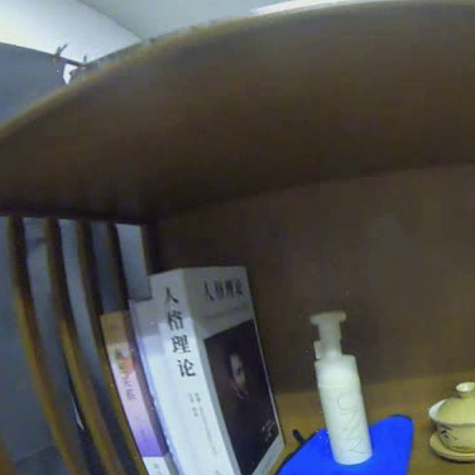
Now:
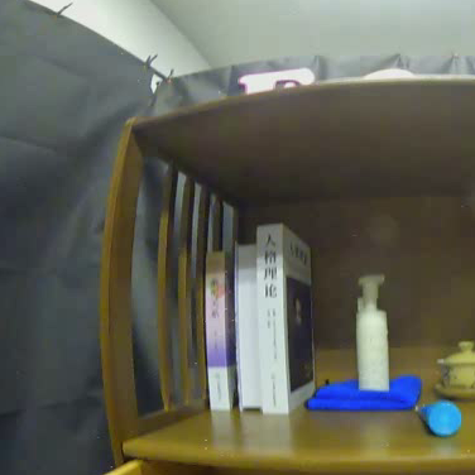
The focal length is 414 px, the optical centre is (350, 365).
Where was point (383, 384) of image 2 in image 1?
[362, 451]
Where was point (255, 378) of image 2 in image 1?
[198, 472]
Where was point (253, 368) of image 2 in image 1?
[192, 460]
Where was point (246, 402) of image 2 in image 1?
out of view
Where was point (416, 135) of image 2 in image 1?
[359, 98]
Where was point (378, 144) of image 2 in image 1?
[300, 120]
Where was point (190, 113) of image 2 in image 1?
out of view
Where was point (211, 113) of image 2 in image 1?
[14, 143]
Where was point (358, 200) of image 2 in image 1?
[298, 188]
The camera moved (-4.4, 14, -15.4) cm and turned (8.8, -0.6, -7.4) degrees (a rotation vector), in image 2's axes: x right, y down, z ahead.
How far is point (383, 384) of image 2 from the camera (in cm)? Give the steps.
Same point in image 1: (362, 451)
Lens distortion: too large to triangulate
Estimated depth ≈ 55.8 cm
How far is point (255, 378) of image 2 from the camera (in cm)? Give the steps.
Same point in image 1: (198, 472)
Lens distortion: too large to triangulate
Estimated depth ≈ 51.6 cm
